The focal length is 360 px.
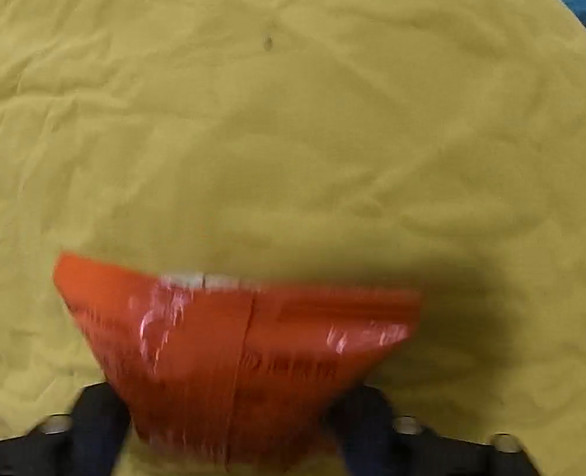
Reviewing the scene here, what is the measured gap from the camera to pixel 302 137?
112 mm

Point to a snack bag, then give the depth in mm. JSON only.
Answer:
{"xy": [239, 350], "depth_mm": 66}

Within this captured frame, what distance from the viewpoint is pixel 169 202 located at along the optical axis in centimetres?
11.9

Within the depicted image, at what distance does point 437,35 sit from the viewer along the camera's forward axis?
0.336 feet

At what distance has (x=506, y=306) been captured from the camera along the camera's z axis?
0.109 m

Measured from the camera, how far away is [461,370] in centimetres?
11.3

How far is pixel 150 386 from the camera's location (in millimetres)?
69

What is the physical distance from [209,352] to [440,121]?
0.314ft

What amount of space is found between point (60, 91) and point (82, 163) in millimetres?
37

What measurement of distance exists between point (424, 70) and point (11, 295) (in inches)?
7.54

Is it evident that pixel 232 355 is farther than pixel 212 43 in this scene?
No

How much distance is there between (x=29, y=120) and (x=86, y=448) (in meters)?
0.137

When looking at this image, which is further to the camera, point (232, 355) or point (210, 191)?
point (210, 191)

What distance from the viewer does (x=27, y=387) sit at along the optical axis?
0.130 m

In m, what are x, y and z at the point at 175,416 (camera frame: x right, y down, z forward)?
(-0.027, 0.043, 0.075)

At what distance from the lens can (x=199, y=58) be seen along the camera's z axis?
4.52 inches

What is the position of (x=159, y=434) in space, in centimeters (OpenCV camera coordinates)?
(-3.4, 5.3, 8.2)
